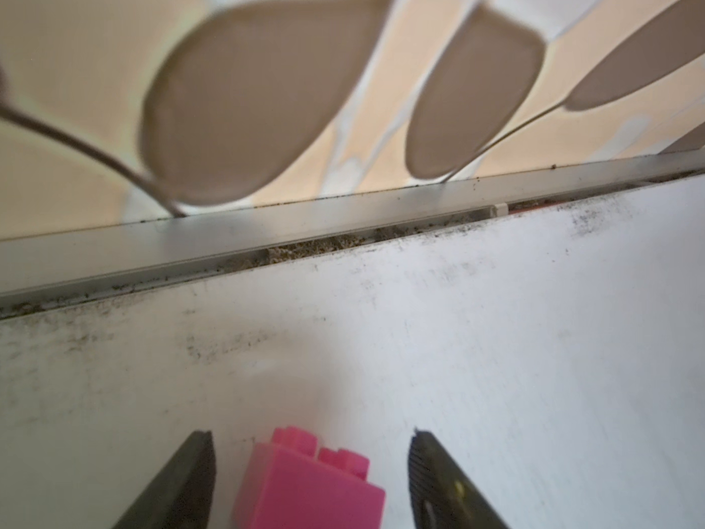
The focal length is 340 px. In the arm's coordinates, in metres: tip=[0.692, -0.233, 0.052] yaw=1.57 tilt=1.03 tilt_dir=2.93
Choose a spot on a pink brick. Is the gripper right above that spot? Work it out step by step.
Pink brick: at (316, 501)
Going straight down, the gripper lands at: (311, 449)
Error right in the picture ≈ -0.002 m
Error up in the picture ≈ -0.011 m
Picture right, in the arm's axes = (cos(yaw), sin(yaw)) = (cos(1.57), sin(1.57)) = (0.001, 1.000)
Picture up, in the arm's axes = (-sin(yaw), cos(yaw)) = (-1.000, 0.001)
Move = error right * picture right + error up * picture up = -0.002 * (0.001, 1.000) + (-0.011) * (-1.000, 0.001) = (0.011, -0.002) m
Target = tip + move = (0.692, -0.233) + (0.011, -0.002) = (0.703, -0.235) m
Length of the move = sqrt(0.011^2 + (-0.002)^2) = 0.011 m
Lined up (within 0.02 m)? 0.011 < 0.02, so yes
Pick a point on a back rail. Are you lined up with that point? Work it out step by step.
Back rail: at (196, 255)
Going straight down, the gripper lands at: (311, 449)
Error right in the picture ≈ -0.041 m
Error up in the picture ≈ 0.066 m
Picture right, in the arm's axes = (cos(yaw), sin(yaw)) = (cos(1.57), sin(1.57)) = (0.001, 1.000)
Picture up, in the arm's axes = (-sin(yaw), cos(yaw)) = (-1.000, 0.001)
Move = error right * picture right + error up * picture up = -0.041 * (0.001, 1.000) + 0.066 * (-1.000, 0.001) = (-0.066, -0.041) m
Target = tip + move = (0.692, -0.233) + (-0.066, -0.041) = (0.626, -0.274) m
Length of the move = sqrt((-0.066)^2 + (-0.041)^2) = 0.078 m
Lined up (within 0.02 m)? 0.078 >= 0.02, so no
